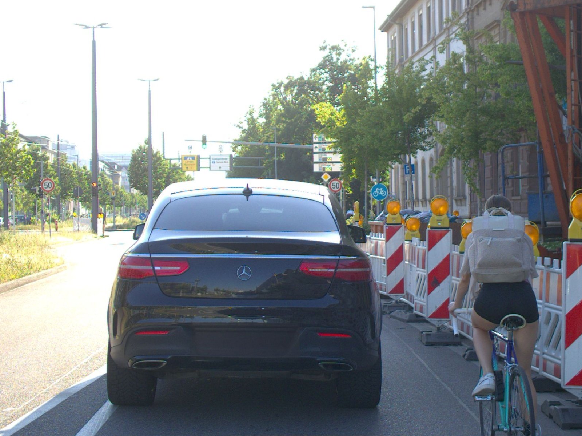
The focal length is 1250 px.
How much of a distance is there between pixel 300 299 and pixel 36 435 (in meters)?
1.97

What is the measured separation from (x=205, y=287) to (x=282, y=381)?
2.97 feet

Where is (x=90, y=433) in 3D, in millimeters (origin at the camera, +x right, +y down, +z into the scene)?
(-1350, 1443, 8413)

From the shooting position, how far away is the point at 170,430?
8519mm

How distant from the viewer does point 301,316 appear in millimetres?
8259

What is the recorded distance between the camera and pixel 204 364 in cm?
837

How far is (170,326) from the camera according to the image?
27.1ft

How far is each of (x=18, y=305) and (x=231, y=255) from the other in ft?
38.2

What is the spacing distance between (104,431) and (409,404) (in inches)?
102

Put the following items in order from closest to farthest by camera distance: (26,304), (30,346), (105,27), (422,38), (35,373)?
(35,373) < (30,346) < (26,304) < (422,38) < (105,27)

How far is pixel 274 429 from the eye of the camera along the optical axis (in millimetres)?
8573

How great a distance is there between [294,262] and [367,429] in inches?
54.4

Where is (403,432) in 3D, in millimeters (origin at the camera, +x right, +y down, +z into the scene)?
(773, 1462, 8540)

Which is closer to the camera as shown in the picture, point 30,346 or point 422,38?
point 30,346

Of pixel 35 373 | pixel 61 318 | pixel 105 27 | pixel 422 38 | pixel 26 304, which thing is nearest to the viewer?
pixel 35 373

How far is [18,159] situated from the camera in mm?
59430

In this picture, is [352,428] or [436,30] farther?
[436,30]

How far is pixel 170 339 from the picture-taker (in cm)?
828

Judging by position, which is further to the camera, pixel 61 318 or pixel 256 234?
pixel 61 318

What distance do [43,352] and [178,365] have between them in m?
4.93

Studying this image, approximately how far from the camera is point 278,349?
27.4 ft

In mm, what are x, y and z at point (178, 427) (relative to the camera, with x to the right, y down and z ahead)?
(-775, 1434, 8608)

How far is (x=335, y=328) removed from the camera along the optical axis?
27.3 ft
